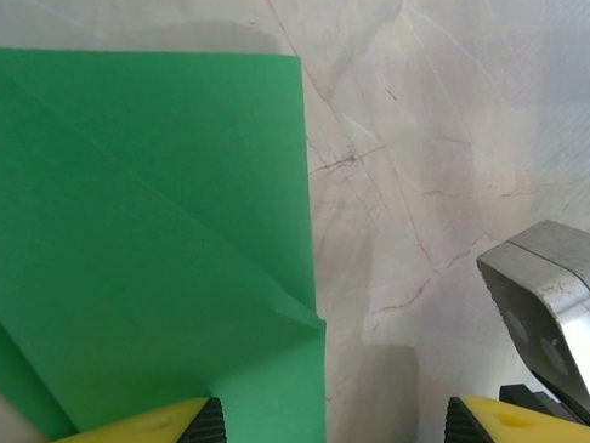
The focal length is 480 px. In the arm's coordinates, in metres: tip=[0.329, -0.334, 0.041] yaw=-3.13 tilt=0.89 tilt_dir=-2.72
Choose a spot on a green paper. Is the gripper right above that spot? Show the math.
Green paper: at (130, 239)
Spot straight below the gripper: (275, 395)
Gap right in the image ~ -0.033 m
Gap up in the image ~ 0.038 m
Image right, in the arm's axes = (cos(yaw), sin(yaw)) = (cos(-3.13), sin(-3.13)) = (-1.000, -0.012)
Image up, in the arm's axes = (-sin(yaw), cos(yaw)) = (0.012, -1.000)
Move = gap right * image right + gap up * image up = -0.033 * (-1.000, -0.012) + 0.038 * (0.012, -1.000) = (0.033, -0.038) m
New position = tip + move = (0.329, -0.334) + (0.033, -0.038) = (0.362, -0.372) m
Distance to move = sqrt(0.033**2 + (-0.038)**2) = 0.050 m
Lined up (within 0.02 m)? 0.050 >= 0.02, so no
